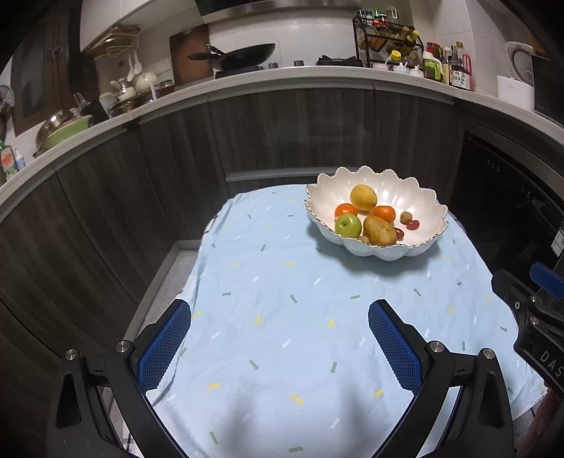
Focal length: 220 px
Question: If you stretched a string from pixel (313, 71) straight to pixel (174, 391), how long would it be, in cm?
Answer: 83.6 cm

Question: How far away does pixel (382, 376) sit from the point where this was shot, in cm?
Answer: 19.3 cm

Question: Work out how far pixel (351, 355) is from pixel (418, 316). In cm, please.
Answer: 11.5 cm

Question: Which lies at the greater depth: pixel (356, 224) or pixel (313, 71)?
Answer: pixel (313, 71)

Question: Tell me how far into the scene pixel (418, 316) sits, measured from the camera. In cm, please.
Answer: 24.4 cm

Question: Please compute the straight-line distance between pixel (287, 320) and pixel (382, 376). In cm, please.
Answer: 14.6 cm

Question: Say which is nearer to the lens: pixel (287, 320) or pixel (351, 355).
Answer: pixel (351, 355)

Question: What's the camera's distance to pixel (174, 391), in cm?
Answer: 19.7 cm

